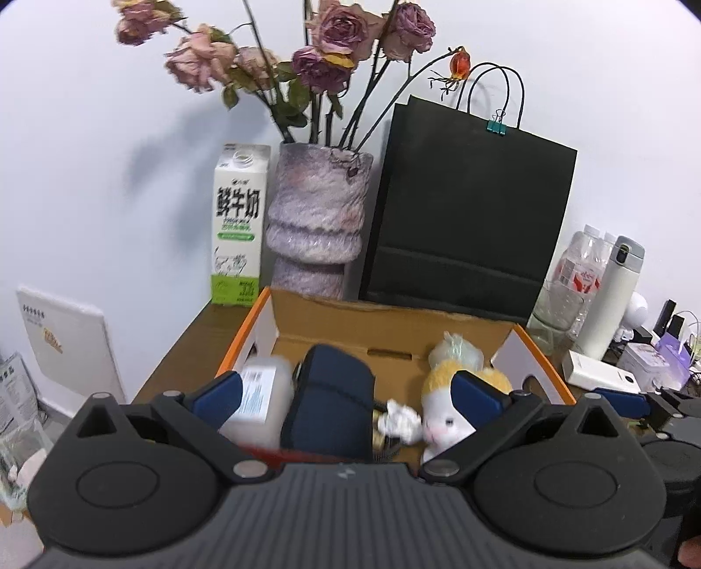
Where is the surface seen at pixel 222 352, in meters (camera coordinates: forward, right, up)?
(0.369, -0.151, -0.072)

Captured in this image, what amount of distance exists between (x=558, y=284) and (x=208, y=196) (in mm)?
650

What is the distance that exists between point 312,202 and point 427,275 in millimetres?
180

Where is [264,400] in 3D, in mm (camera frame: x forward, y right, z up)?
(222, -60, -78)

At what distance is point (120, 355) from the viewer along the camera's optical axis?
2.168 feet

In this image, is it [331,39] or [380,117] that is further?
[380,117]

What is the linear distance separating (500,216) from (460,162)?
90mm

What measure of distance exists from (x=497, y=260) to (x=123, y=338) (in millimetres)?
783

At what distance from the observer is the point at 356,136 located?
455mm

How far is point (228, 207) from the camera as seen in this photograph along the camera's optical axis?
1.340 ft

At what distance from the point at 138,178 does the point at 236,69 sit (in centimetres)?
34.1

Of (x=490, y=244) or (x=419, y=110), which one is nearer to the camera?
(x=419, y=110)

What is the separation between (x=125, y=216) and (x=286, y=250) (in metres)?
0.39

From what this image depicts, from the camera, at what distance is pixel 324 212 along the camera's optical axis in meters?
0.39

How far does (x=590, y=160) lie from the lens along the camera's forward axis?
44.5cm

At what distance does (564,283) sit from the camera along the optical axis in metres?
0.51

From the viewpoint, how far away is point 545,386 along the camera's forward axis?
1.007 feet

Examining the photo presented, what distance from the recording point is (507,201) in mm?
389

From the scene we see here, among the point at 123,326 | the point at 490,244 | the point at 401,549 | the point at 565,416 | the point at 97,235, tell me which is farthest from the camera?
the point at 123,326

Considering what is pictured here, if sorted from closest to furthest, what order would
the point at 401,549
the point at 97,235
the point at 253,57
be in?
the point at 401,549, the point at 253,57, the point at 97,235

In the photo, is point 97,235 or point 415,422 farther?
point 97,235

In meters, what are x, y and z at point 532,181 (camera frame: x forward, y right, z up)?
(0.372, 0.248, 0.149)

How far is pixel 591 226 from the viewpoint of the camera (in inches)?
18.22
